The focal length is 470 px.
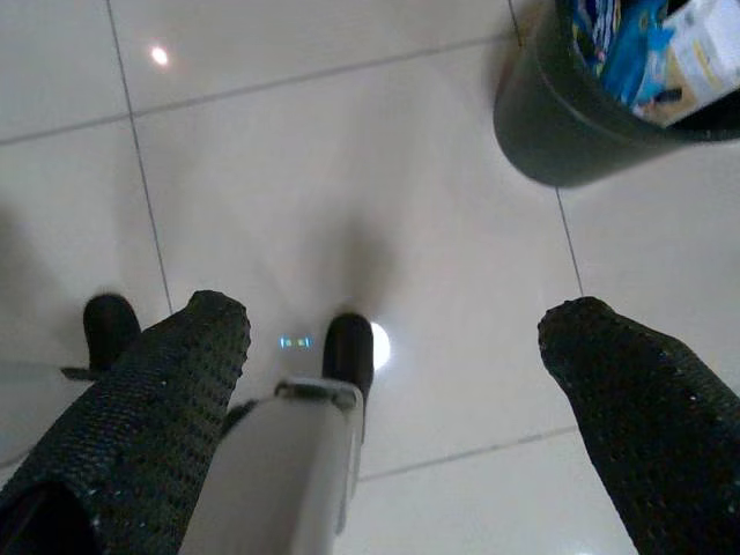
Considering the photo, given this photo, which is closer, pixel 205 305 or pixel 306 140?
pixel 205 305

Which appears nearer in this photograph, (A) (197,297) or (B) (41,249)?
(A) (197,297)

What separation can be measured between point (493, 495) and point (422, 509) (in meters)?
0.093

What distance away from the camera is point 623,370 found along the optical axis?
76 millimetres

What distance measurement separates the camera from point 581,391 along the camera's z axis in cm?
8.7

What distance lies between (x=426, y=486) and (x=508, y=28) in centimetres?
61.5

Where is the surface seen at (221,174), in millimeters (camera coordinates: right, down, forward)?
(-197, -130, 602)

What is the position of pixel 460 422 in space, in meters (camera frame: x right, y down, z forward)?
(0.115, 0.193, 0.600)

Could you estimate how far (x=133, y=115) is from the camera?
1.973ft

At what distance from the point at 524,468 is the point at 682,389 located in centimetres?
60.5

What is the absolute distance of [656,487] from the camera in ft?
0.221

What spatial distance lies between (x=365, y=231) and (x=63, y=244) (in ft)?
1.291

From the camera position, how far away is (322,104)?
1.991 feet

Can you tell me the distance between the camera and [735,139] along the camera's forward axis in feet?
1.178

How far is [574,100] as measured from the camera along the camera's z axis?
40.5cm

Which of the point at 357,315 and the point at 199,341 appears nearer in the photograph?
the point at 199,341

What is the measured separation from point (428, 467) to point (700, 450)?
22.98 inches

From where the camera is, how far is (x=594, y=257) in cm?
61.1

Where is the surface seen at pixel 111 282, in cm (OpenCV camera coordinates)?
(-33.6, 1.1, 59.2)

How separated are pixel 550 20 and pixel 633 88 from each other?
12.3cm

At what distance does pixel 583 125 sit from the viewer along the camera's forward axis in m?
0.420
